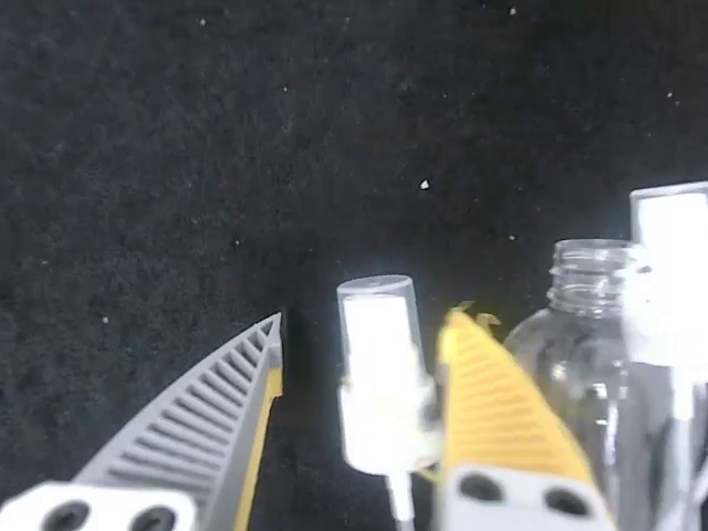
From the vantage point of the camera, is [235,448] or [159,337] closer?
[235,448]

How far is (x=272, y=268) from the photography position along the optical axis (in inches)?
5.28

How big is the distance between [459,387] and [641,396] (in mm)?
40

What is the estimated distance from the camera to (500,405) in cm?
9.8

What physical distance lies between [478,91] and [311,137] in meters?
0.046

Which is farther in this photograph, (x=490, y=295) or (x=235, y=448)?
(x=490, y=295)

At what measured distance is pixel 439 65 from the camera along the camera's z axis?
13.2cm

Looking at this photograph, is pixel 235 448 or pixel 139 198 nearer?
pixel 235 448

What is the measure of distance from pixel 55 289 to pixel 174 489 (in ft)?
0.241

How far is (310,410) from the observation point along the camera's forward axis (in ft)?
0.458

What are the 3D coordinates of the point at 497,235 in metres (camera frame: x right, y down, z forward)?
(0.043, -0.006, 0.138)

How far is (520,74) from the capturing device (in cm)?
13.3

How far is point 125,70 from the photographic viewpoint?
0.410 feet

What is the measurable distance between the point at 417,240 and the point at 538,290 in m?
0.037

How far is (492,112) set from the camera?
0.134 meters

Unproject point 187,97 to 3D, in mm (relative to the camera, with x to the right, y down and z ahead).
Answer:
(-38, -40, 127)

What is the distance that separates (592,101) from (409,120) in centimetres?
5.0

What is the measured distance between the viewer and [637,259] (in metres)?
0.114

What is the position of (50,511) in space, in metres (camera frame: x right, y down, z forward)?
(-0.041, 0.036, 0.071)

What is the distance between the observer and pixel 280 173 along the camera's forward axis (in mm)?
131

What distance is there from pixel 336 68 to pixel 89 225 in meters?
0.075
